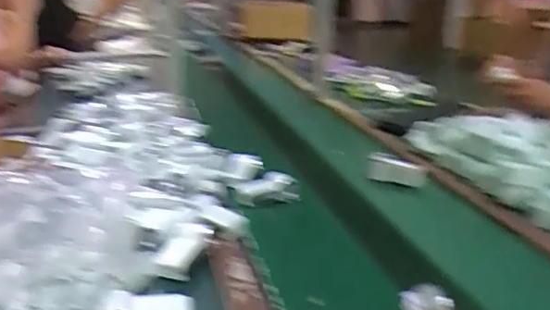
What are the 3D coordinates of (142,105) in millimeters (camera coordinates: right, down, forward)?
(-301, -114, 1223)

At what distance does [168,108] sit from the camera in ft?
4.00

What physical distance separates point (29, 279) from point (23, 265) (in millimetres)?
25

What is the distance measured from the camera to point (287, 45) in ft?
7.57

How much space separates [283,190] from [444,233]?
0.912 ft

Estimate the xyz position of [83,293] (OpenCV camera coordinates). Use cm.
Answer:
(-20.2, 14.7, 57.3)

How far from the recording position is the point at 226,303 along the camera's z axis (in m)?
0.60

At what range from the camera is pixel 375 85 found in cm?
158.8

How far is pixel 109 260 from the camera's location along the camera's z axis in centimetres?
64.2

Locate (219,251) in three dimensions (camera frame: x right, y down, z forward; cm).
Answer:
(-7.1, 12.4, 69.3)

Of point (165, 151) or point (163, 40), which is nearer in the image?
point (165, 151)

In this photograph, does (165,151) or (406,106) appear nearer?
(165,151)

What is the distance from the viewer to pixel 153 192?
0.81m

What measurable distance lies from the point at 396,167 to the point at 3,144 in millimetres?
727

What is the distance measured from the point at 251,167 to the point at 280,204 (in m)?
0.10

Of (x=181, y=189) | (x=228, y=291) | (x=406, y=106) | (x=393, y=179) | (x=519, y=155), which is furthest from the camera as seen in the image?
(x=406, y=106)

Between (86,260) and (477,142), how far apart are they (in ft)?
2.42

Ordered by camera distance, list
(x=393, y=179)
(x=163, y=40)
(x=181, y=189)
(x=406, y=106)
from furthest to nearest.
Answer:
(x=163, y=40) > (x=406, y=106) > (x=393, y=179) > (x=181, y=189)

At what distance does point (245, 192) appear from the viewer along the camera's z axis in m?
0.89

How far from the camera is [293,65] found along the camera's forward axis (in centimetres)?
228.8

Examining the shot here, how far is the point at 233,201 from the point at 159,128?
334mm

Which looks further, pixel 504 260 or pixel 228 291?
pixel 504 260

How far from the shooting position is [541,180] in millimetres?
860
